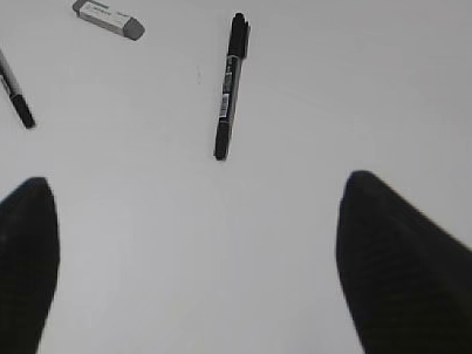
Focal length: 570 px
On a round trip from its current spot to the eraser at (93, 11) and back, does the gripper's outbound leg head left in the camera view? Yes.
If I poke the eraser on its right side, will it slide toward the centre of the photo? No.
